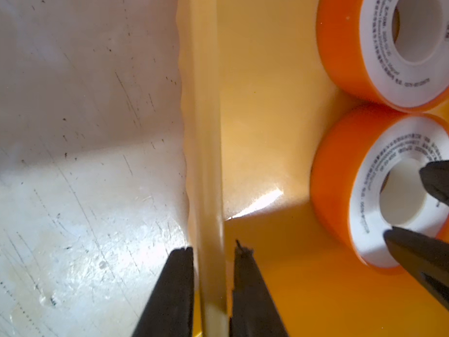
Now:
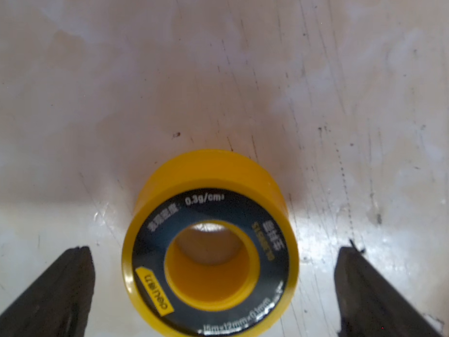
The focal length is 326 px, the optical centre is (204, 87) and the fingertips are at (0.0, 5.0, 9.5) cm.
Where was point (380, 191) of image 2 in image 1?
[43, 280]
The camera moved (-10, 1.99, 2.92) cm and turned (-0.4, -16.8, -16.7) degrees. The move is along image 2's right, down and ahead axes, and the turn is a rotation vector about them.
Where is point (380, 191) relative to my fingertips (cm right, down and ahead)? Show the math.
Match in image 1: (43, 280)
Lens distortion: small
Corrected for the turn = (43, 280) rotated by (0.4, 16.8, 16.7) degrees = (108, 221)
Parallax in x = 108 - 380 = -272 px
Pixels from centre = 108 - 204 = -96 px
Depth = (focal length · move right - pixels from centre · move ahead) / parallax = (326 · (-10) - (-96) · 2.92) / (-272) = (-3260 - (-280.32)) / (-272) = -2979.68 / (-272) = 11.0 cm
Right of the camera ≈ 5.9 cm
Down from the camera ≈ 3.3 cm
From the fingertips = (right, down, depth) - fingertips = (5.9, 3.3, 11.0) - (0.0, 5.0, 9.5) = (5.9, -1.7, 1.5) cm
Would closing now pinch that exact spot? no
